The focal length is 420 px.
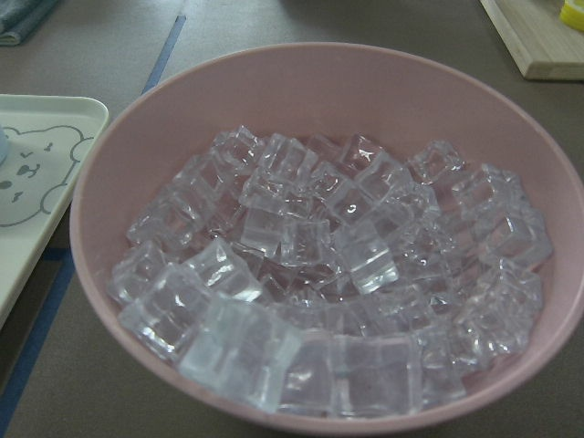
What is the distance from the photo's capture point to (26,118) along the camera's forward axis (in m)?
0.346

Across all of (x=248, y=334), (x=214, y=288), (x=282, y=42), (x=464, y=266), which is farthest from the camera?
(x=282, y=42)

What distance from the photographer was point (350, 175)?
241mm

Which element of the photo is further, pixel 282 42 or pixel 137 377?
pixel 282 42

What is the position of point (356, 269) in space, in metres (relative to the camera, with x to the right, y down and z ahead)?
(0.030, 0.023, 0.201)

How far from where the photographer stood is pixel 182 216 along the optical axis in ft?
0.676

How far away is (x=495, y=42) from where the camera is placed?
17.00 inches

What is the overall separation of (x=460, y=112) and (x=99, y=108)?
272 millimetres

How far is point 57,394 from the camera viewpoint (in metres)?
0.208

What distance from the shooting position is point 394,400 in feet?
0.420

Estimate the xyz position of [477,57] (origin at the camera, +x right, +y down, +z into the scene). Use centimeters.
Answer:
(18.0, -15.9, 41.3)

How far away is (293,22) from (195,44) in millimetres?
109

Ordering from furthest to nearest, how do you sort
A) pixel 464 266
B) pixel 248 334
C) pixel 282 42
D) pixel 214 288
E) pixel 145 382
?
pixel 282 42 > pixel 145 382 > pixel 464 266 > pixel 214 288 > pixel 248 334

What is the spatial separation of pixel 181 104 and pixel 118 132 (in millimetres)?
42

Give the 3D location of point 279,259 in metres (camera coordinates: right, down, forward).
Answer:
(-0.006, 0.019, 0.215)

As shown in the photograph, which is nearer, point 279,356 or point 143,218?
point 279,356

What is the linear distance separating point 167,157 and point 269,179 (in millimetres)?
55

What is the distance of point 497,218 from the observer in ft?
0.616

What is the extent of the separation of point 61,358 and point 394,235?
0.598 ft

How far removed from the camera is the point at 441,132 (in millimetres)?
235

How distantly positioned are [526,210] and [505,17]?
343mm

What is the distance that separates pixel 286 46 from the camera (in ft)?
0.768

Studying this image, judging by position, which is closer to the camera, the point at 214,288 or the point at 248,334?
the point at 248,334
